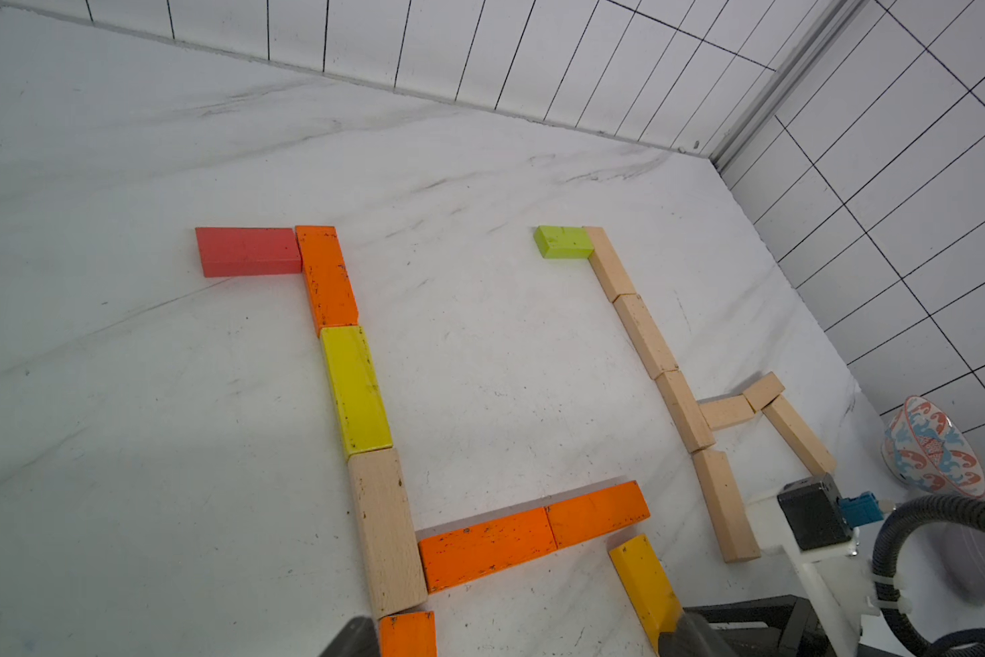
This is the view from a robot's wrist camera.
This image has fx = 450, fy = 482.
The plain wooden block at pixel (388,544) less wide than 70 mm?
yes
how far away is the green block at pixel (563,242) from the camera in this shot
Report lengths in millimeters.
The camera is 466 mm from the green block at pixel (563,242).
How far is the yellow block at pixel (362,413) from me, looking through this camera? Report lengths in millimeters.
It's 289 mm away.
